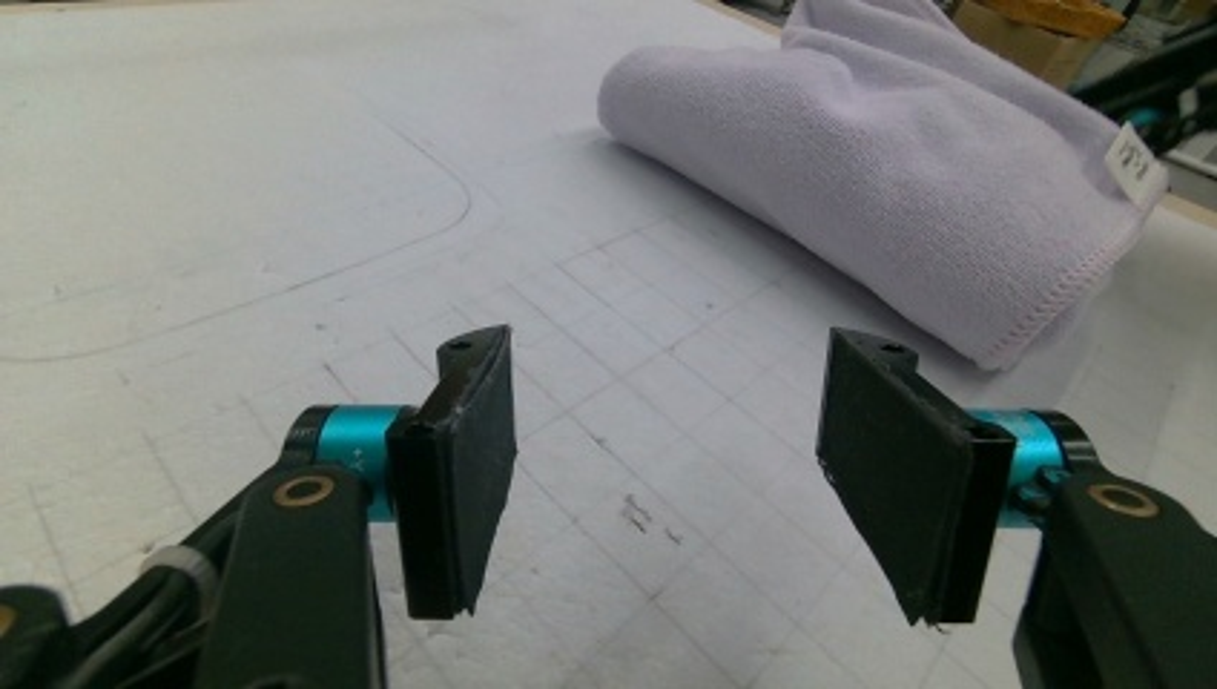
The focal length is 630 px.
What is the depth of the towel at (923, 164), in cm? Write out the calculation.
Real size ~ 14.9 cm
Endpoints: (738, 49), (1104, 277)
Size in the image = sqrt((1104 - 738)**2 + (277 - 49)**2) = 431 px
Depth = focal length * real size / size in the image = 630 * 14.9 / 431 = 21.8 cm
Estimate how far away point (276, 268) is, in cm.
17.9
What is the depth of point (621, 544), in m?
0.135
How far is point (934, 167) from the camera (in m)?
0.203
